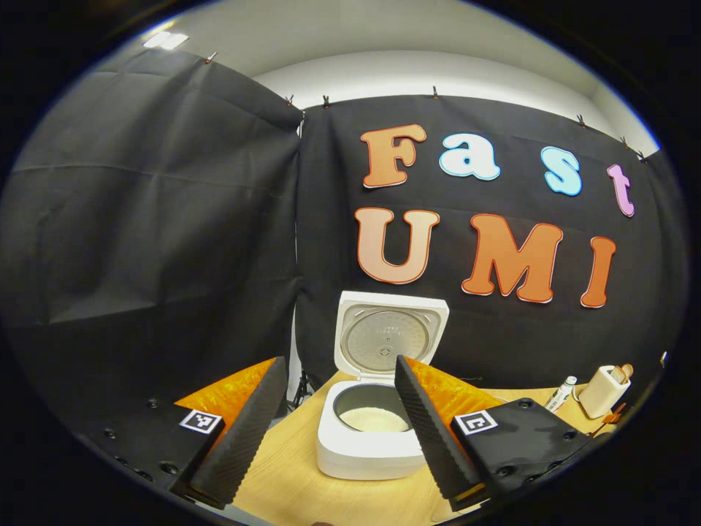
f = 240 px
Operator: How distant is point <216, 260> from point <441, 390>?
[1] 4.24 m [2] 0.72 m [3] 1.30 m [4] 2.34 m
Robot: 2
Operator: From where this photo was taken, how far away is point <216, 260>?
[1] 0.64 m [2] 0.30 m [3] 0.93 m [4] 0.44 m
Robot: 1
Operator: Based on this photo, what's the distance between point <207, 223> and point <362, 167>?
[1] 0.65 m [2] 6.32 m [3] 2.96 m [4] 1.39 m
Robot: 1
Operator: Estimate the depth separation of point <362, 167> relative to point <441, 390>.
[1] 0.81 m [2] 3.86 m [3] 1.77 m
Robot: 1
Operator: Quick one: depth of point <388, 92>?
[1] 0.87 m [2] 0.22 m [3] 0.44 m [4] 0.11 m
Robot: 1
Operator: How far away does point <207, 223> sit from the point where this was shot?
[1] 0.60 m [2] 1.98 m [3] 1.33 m [4] 0.89 m
Robot: 1
Operator: Tell me how far into the scene point <225, 399> sits, measured from the camera.
[1] 0.08 m [2] 0.15 m
Robot: 1
Operator: depth from camera for point <429, 320>
[1] 0.71 m [2] 0.45 m [3] 1.11 m
Robot: 2
